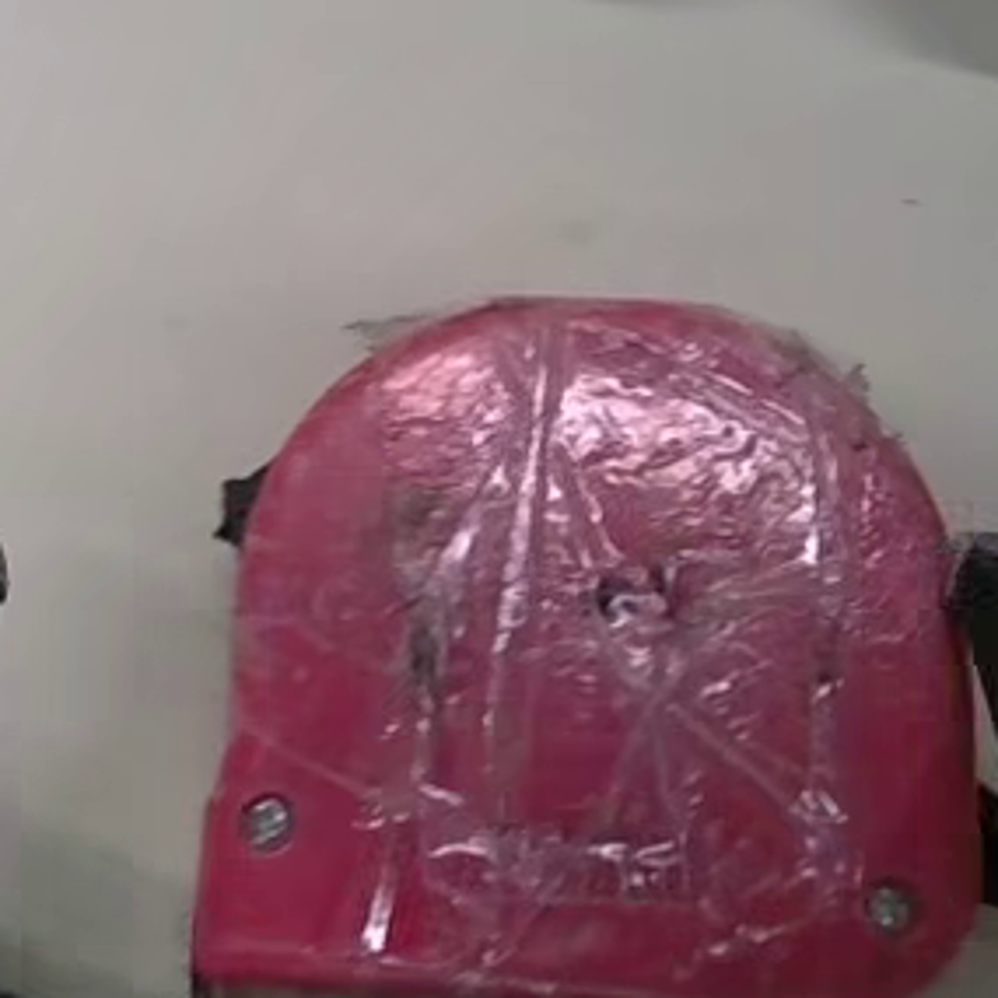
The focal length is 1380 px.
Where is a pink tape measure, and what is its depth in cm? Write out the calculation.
Position in the image: (583, 649)
Edge pixels: (234, 636), (965, 669)
Span in the image = sqrt((965 - 234)^2 + (669 - 636)^2) = 732 px
True span ≈ 5.3 cm
Distance from the camera = focal length * true span / span in the image = 1380 * 5.3 / 732 = 10.0 cm
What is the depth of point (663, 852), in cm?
9.4
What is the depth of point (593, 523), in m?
0.102
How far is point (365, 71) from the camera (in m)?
0.141
